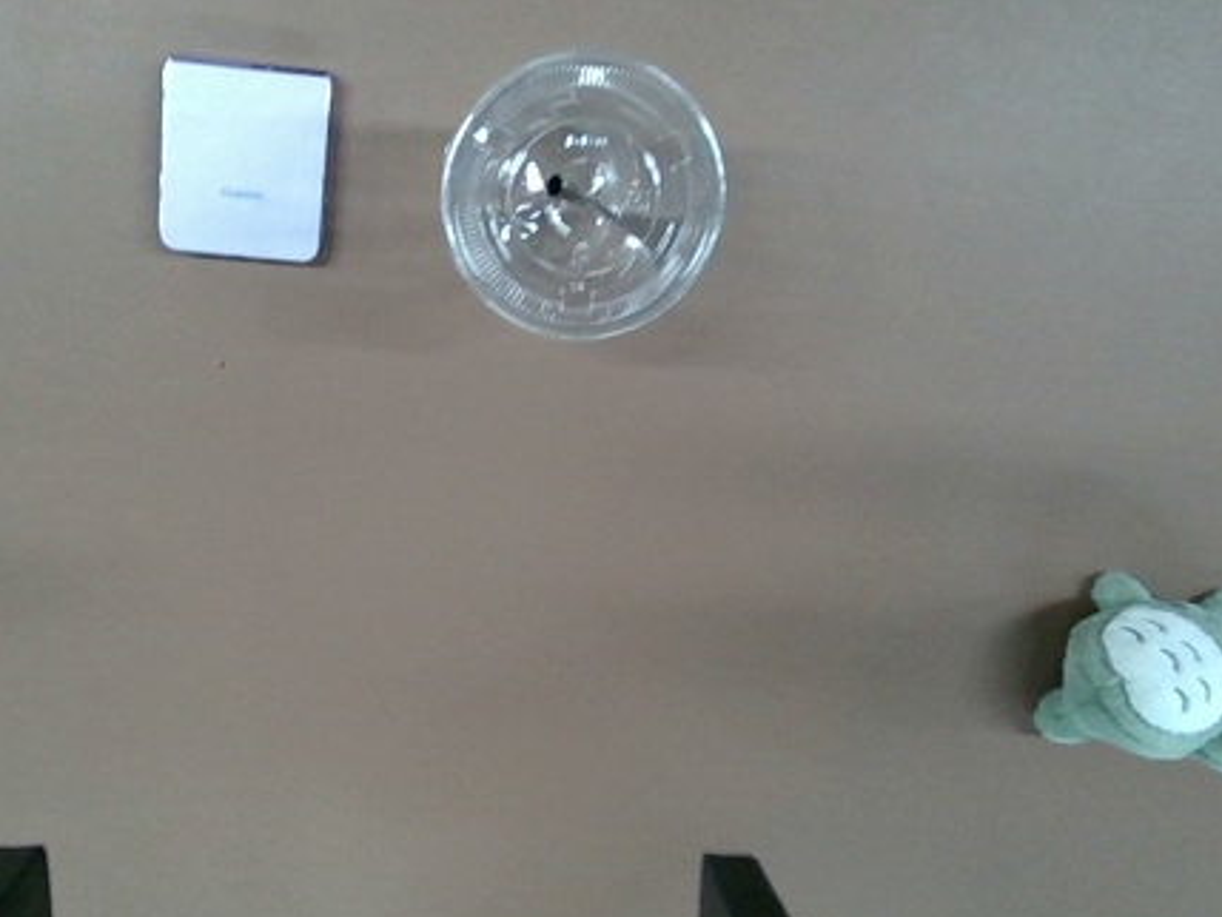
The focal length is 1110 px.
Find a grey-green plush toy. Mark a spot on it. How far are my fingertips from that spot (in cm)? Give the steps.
Where the fingertips would meet: pixel (387, 881), depth ≈ 16.4 cm
Grey-green plush toy: pixel (1166, 682), depth ≈ 51.3 cm
Forward = object depth − fingertip depth = 51.3 − 16.4 = 34.9 cm
Right of the fingertips ≈ 34.3 cm
Down from the fingertips ≈ 3.5 cm
Distance = √(forward² + right² + down²) = √(34.9² + 34.3² + 3.5²) = 49.1 cm
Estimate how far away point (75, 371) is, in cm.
54.4
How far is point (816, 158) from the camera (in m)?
0.514
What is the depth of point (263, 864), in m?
0.618
